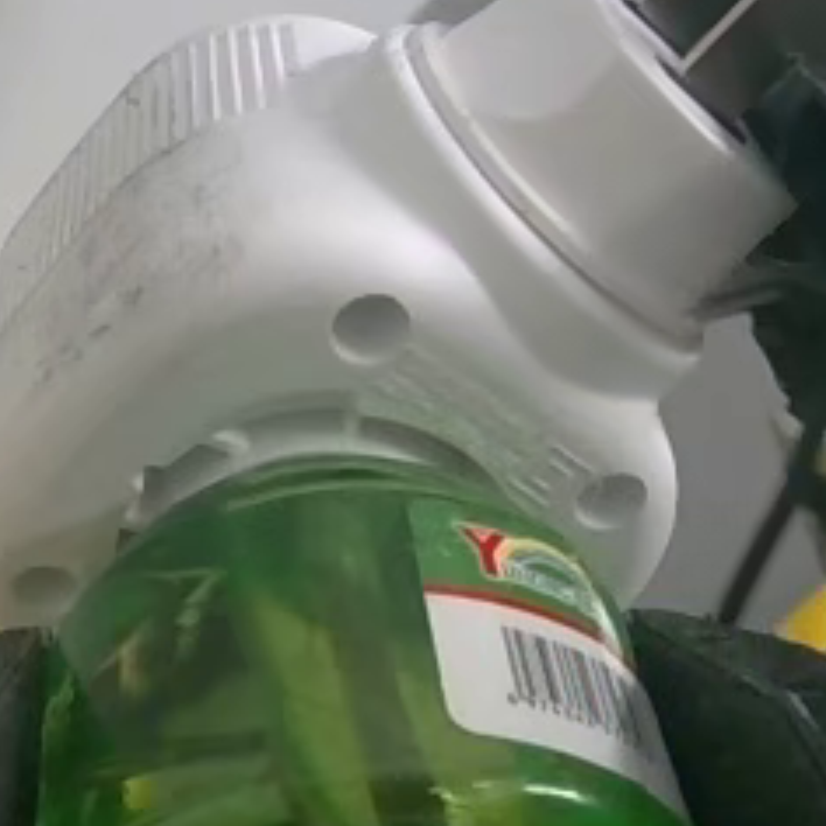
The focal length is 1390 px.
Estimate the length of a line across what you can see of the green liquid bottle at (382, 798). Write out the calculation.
Actual size ≈ 3.7 cm
Endpoints: (43, 798), (677, 798)
Apparent size = 677 - 43 = 634 px
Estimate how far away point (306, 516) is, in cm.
9.0
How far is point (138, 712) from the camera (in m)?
0.083
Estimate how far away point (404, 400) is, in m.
0.104
